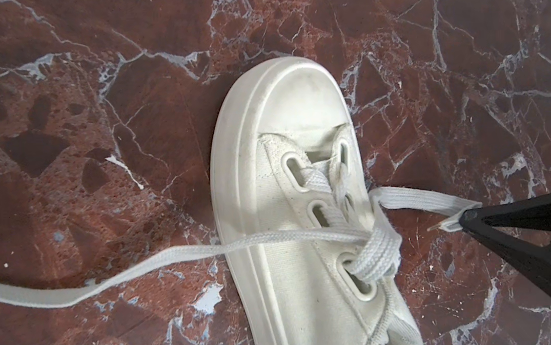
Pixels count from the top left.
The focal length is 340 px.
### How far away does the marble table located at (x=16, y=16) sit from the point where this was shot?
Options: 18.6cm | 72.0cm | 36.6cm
18.6cm

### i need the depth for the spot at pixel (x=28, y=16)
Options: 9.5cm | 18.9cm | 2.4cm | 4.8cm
18.9cm

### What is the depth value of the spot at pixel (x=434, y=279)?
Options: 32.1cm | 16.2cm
32.1cm

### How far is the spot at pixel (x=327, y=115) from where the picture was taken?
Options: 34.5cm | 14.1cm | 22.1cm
22.1cm

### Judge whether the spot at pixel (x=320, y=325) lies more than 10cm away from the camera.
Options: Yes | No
Yes

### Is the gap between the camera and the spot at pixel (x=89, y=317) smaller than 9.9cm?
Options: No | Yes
No

